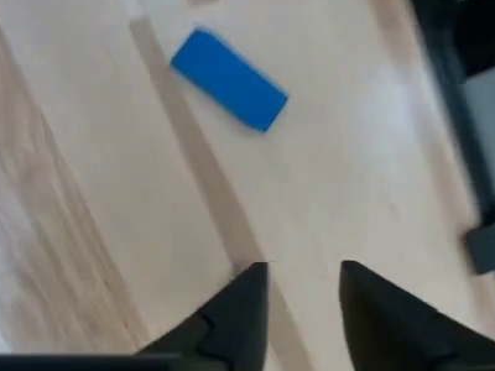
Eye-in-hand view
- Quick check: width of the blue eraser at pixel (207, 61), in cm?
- 2.3 cm
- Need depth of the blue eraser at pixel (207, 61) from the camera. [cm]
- 17.4 cm
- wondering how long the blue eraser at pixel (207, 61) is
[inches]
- 2.0 in
